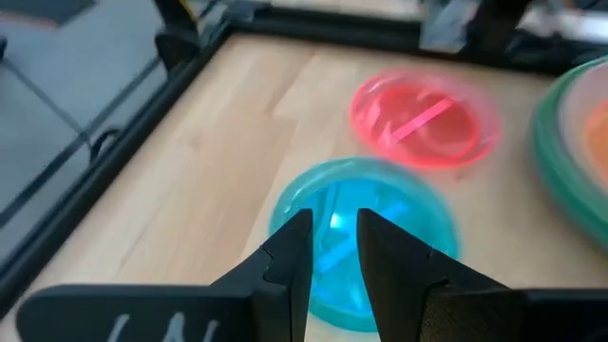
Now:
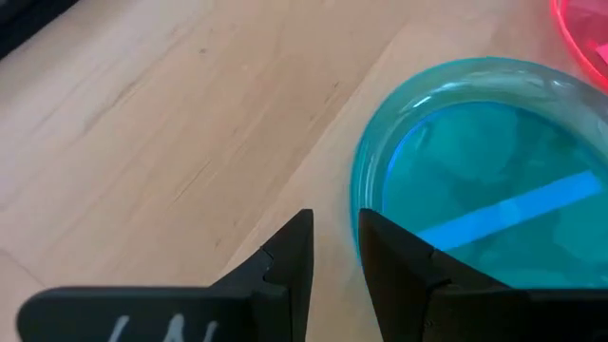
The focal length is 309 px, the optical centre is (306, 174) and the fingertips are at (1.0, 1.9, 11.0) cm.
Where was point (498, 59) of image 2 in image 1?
[337, 159]
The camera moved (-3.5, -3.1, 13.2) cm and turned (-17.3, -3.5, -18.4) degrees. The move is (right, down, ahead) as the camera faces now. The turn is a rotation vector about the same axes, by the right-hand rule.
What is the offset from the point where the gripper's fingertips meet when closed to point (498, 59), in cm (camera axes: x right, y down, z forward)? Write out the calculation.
Same point in image 1: (337, 159)
Lens distortion: small
Corrected for the turn = (337, 159) rotated by (17.3, 3.5, 18.4) degrees = (377, 77)
Shift in x = 377 − 498 = -121 px
Pixels from centre = 377 − 306 = 71 px
Depth = (focal length × move right − pixels from centre × move ahead) ÷ shift = (309 × (-3.5) − 71 × 13.2) ÷ (-121) = (-1081.5 − 937.2) ÷ (-121) = -2018.7 ÷ (-121) = 16.7 cm
Right of the camera = (x − centre x) × depth ÷ focal length = (498 − 306) × 16.7 ÷ 309 = 10.4 cm
Down from the camera = (y − centre y) × depth ÷ focal length = (59 − 174) × 16.7 ÷ 309 = -6.2 cm
Offset = (right, down, depth) − fingertips = (10.4, -6.2, 16.7) − (1.0, 1.9, 11.0) = (9.4, -8.1, 5.7) cm
Would closing now pinch that exact spot? no
